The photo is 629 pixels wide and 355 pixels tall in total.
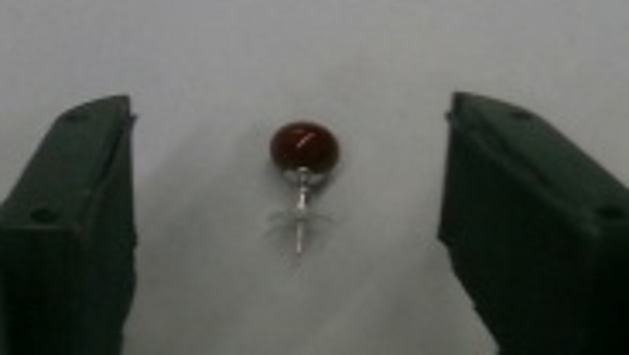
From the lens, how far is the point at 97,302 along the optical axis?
0.074 meters

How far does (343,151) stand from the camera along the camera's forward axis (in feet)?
0.424

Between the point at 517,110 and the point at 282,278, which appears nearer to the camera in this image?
the point at 517,110

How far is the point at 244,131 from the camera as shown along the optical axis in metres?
0.127

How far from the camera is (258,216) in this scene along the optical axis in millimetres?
123

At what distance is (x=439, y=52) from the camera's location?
5.50 inches

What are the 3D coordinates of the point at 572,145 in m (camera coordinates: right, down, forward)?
(0.028, -0.004, 0.087)

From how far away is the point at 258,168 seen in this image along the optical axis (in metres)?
0.125

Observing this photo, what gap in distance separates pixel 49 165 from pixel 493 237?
0.050 meters

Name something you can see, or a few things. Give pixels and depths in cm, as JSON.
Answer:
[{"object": "thin silver post", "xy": [302, 206], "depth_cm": 12.4}]

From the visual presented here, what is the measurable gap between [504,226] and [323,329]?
42mm

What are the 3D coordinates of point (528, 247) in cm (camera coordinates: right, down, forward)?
(2.2, 0.7, 8.2)

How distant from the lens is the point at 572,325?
76 mm

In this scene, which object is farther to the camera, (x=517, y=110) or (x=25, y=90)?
(x=25, y=90)

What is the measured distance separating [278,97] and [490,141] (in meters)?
0.050

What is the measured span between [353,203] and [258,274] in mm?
20

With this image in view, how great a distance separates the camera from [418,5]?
5.61 inches

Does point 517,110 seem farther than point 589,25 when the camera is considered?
No
